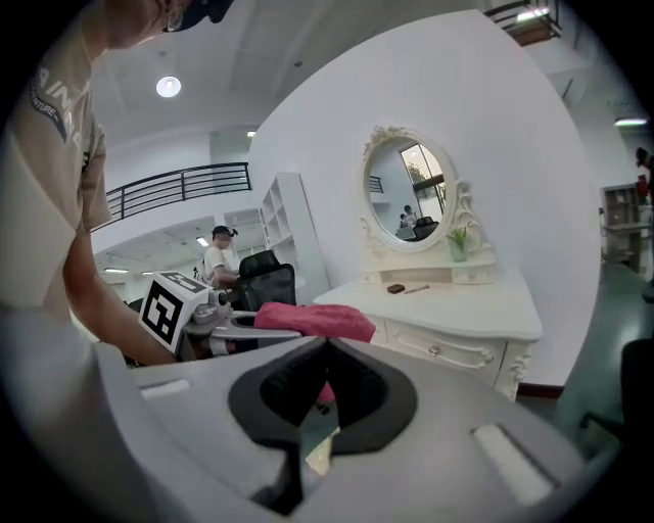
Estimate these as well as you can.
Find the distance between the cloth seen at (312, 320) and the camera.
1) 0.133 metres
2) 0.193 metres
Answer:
2
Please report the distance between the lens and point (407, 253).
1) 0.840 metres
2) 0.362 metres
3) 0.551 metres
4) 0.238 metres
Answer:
1
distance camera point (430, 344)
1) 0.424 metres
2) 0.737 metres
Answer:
1
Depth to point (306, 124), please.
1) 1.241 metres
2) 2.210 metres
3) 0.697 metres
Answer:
1
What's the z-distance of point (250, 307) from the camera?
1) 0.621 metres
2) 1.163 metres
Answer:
2
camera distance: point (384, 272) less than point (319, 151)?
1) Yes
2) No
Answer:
1
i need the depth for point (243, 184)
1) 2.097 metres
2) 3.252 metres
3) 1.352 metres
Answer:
2
